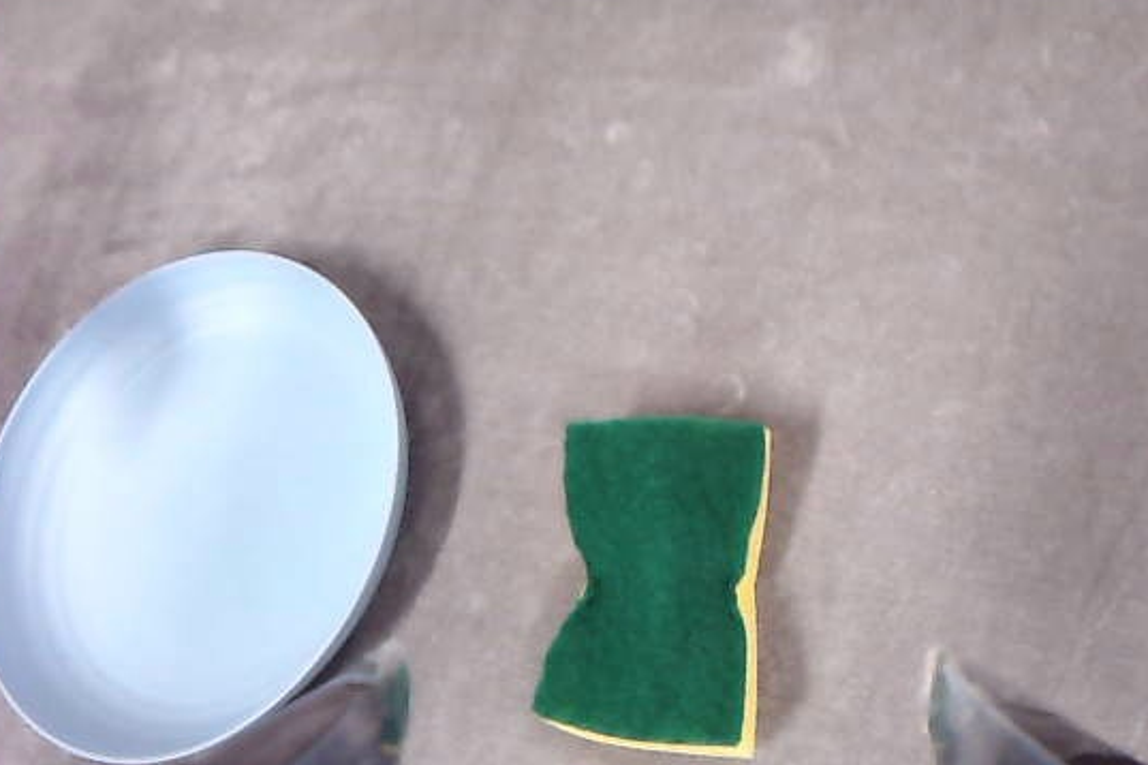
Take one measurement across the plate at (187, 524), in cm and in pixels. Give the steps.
Physical size ≈ 19.4 cm
Opposite edges: (40, 729), (334, 288)
Size in the image = sqrt((334 - 40)^2 + (729 - 288)^2) = 530 px
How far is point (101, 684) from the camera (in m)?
0.372
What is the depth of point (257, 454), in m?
0.390
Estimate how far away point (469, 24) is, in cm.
42.2
